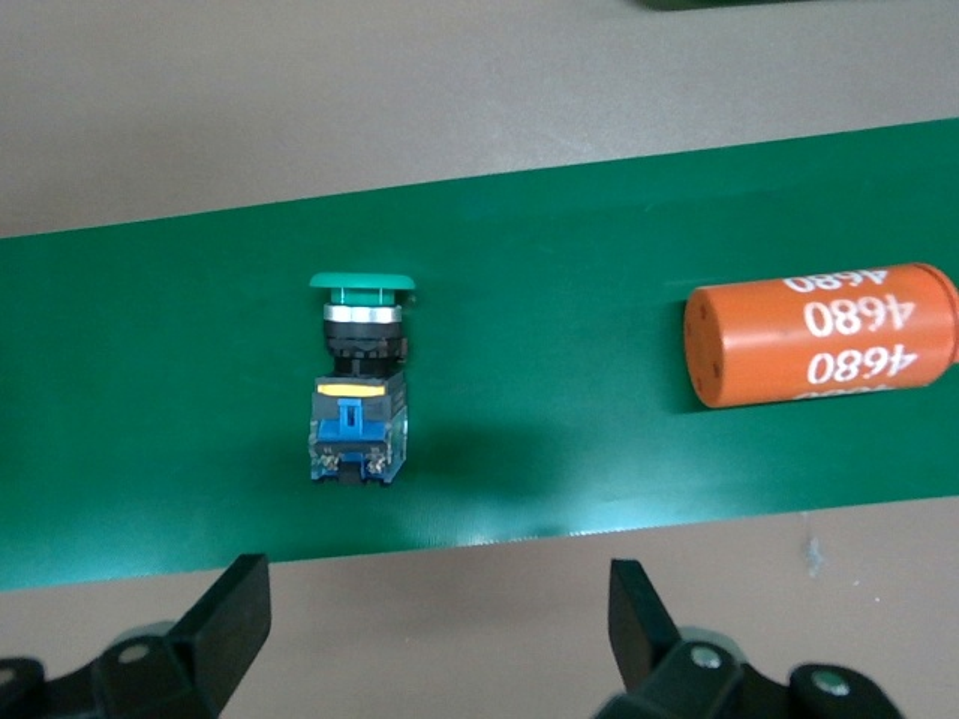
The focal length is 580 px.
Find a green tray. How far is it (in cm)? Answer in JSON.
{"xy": [161, 340], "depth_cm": 23.5}
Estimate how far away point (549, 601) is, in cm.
31.6
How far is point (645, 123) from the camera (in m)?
0.29
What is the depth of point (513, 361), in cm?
23.2
